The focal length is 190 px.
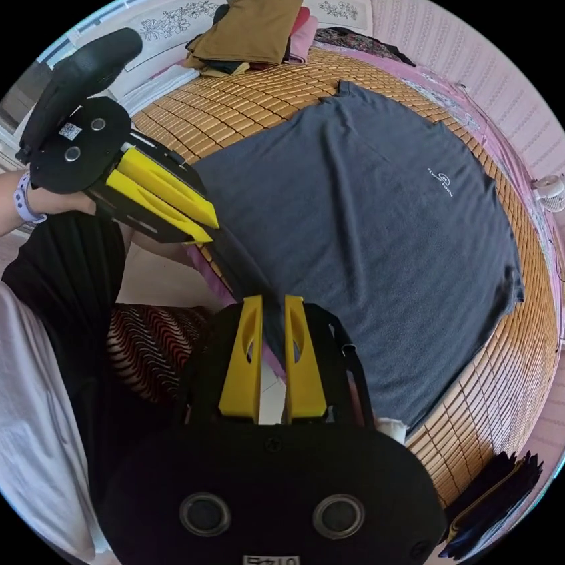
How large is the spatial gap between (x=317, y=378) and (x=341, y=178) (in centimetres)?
21.6

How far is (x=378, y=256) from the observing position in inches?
7.07

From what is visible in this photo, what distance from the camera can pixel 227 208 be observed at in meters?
0.20

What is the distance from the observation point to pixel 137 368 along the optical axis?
0.616 ft

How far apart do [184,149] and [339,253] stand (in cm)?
26.8

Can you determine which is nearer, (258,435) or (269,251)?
(258,435)

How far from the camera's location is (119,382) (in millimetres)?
156

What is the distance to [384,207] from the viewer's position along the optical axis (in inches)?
7.55

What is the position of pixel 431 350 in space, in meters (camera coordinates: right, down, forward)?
(0.165, 0.071, 0.159)

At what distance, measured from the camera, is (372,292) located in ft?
0.56

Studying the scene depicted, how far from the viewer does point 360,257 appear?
17.9 cm

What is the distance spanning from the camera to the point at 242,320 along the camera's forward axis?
0.09 m

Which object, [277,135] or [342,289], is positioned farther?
[277,135]

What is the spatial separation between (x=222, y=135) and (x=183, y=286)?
23.39 inches

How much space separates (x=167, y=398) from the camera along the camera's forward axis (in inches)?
7.59

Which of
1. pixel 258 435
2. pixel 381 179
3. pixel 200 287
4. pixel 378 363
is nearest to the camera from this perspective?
pixel 258 435

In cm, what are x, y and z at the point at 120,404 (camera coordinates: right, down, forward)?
(-18.7, 13.7, 13.4)

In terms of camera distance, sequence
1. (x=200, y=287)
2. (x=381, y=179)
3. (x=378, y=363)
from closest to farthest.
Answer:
(x=378, y=363)
(x=381, y=179)
(x=200, y=287)

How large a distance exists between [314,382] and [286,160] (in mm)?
238

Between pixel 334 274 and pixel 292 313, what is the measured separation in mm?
90

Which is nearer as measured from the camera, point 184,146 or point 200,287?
point 184,146

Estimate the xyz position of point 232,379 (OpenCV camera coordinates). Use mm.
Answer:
(-19, 37, 64)

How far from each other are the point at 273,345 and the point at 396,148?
32.7 cm
